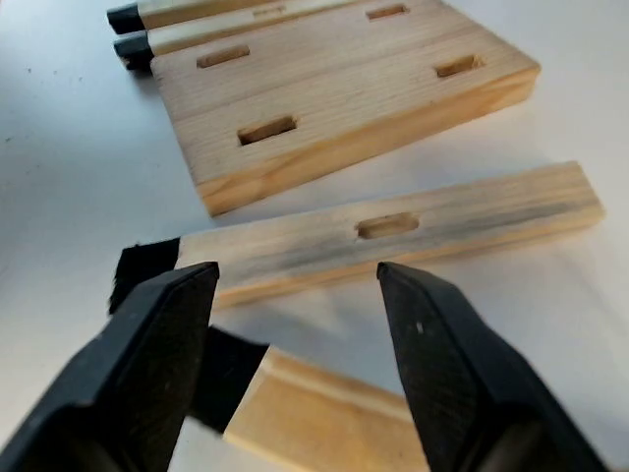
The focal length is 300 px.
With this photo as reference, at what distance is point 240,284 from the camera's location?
0.136 metres

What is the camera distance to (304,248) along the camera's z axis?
0.475 ft

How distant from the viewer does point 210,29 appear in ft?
0.799

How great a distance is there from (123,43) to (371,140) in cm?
22.5

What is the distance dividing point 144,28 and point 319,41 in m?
0.166

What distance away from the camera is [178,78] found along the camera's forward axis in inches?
8.33

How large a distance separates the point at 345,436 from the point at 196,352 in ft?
0.199

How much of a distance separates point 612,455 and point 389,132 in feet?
0.609

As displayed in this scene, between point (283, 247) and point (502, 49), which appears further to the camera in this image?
point (502, 49)

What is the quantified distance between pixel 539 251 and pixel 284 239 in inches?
5.29

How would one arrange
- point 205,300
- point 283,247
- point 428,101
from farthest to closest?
point 428,101 → point 283,247 → point 205,300

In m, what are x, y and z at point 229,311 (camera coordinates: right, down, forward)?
(-0.037, 0.028, 0.147)

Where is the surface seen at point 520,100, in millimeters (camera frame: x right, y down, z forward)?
(153, -108, 211)

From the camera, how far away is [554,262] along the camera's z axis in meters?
0.154

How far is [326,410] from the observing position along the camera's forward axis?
0.352ft

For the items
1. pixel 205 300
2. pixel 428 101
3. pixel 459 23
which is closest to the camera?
pixel 205 300

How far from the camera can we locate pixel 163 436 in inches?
2.58

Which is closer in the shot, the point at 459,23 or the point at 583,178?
the point at 583,178

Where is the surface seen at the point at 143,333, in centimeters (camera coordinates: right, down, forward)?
(-3.2, 1.6, 5.9)

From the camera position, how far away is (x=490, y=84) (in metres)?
0.189

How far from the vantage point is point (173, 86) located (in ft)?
0.680

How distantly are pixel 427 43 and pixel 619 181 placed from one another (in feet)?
0.500
